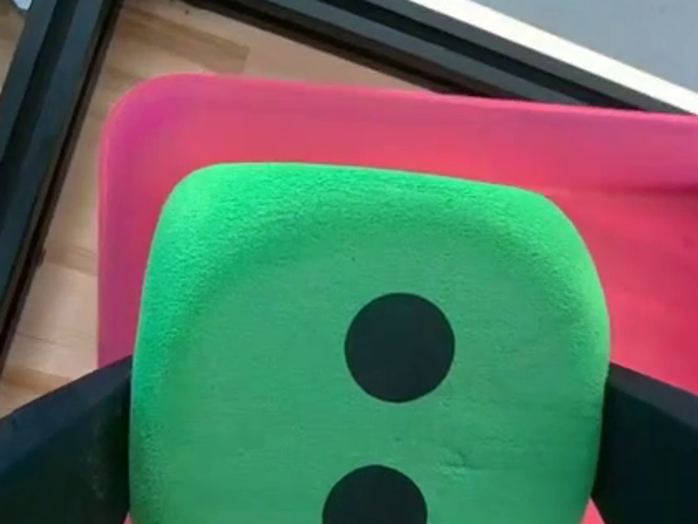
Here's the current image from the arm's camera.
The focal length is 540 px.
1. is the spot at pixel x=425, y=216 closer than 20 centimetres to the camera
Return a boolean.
True
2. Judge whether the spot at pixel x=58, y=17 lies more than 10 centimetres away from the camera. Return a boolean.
True
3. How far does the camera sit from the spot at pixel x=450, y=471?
Looks like 8.6 centimetres.
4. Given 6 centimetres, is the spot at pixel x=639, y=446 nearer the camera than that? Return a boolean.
False
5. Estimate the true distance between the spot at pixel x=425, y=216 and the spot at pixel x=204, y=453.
roughly 4.9 centimetres
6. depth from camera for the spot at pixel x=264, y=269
Its depth is about 7.9 centimetres.
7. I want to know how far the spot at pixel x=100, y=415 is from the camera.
Approximately 7.7 centimetres.
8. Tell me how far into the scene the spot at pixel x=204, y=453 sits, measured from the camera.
7.9 centimetres from the camera.
